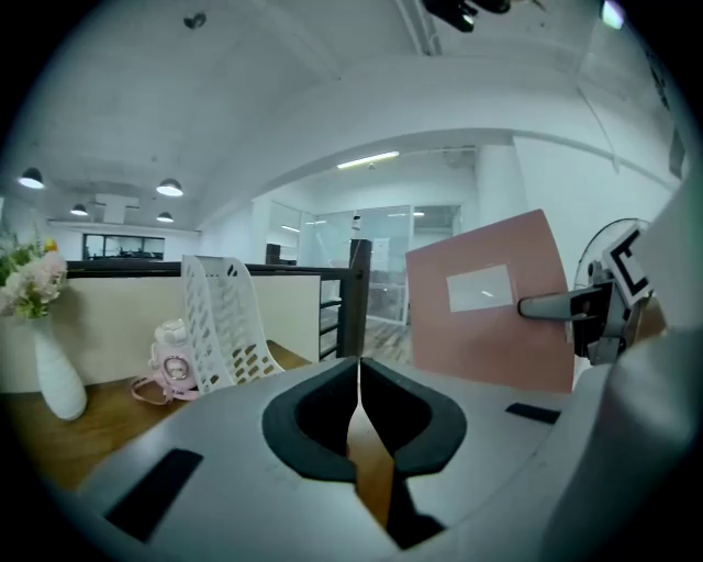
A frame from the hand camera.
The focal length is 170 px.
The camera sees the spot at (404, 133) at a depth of 109.1 centimetres.
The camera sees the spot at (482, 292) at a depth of 20.0 centimetres.
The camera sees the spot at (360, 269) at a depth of 138.9 centimetres.
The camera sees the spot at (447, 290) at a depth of 24.2 centimetres.
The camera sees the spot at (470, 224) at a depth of 254.3 centimetres.
